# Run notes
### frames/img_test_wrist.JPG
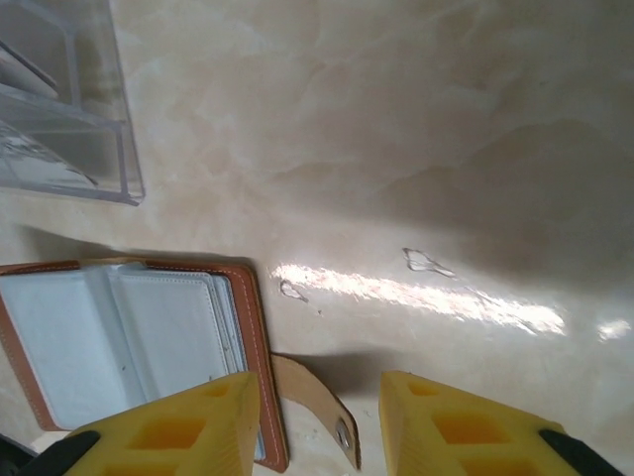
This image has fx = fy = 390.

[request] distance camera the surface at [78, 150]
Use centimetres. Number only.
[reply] 15.3
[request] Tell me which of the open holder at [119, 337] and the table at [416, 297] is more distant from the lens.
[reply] open holder
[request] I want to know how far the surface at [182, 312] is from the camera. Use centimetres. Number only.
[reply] 16.3
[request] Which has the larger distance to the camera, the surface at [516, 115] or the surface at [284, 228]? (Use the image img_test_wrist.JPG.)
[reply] surface at [284, 228]
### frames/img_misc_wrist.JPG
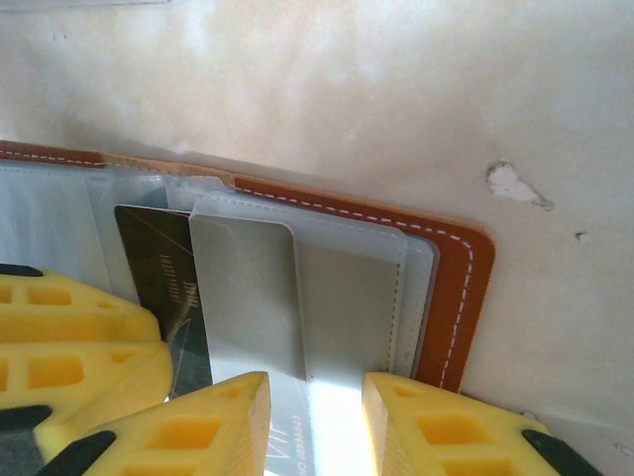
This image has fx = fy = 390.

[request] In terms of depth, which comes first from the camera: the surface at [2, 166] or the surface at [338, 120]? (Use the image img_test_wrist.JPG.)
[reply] surface at [338, 120]
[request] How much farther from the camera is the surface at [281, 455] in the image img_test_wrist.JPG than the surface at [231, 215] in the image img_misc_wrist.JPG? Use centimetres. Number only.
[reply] 9.2
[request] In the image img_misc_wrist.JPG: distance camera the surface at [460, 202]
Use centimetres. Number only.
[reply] 7.3
